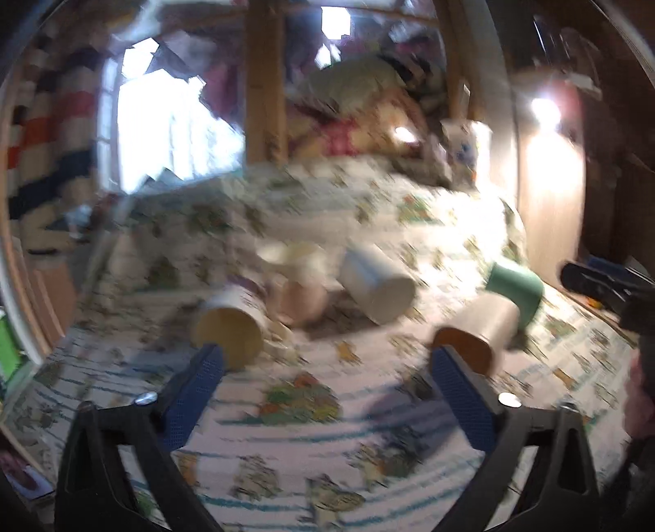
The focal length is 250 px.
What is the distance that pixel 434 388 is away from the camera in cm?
21.0

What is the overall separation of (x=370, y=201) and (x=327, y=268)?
146 millimetres

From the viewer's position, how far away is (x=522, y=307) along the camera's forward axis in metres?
0.243

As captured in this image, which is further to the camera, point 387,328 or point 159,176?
point 159,176

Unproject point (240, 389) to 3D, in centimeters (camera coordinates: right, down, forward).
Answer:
(-8.5, 11.4, 21.9)

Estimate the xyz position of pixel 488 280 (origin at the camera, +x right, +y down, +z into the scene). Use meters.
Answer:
(0.200, 0.008, 0.264)

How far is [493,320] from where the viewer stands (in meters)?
0.192

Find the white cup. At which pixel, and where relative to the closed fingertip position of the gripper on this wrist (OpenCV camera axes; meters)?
(376, 287), offset (0.058, -0.020, 0.155)

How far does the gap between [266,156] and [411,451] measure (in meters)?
0.589

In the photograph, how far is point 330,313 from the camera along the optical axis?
1.139 feet

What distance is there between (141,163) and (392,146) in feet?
5.774

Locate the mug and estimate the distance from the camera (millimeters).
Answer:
(229,332), 230 millimeters

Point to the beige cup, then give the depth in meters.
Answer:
(477,334), 0.175 meters

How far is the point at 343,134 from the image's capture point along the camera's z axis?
1.818 feet

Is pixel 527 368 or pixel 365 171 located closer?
pixel 527 368

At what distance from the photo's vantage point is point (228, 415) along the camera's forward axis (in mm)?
188

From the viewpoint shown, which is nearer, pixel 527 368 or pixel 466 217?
pixel 527 368

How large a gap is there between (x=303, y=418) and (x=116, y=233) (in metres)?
0.467

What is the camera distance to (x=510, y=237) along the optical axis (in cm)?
49.8

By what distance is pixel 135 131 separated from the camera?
120.0 cm
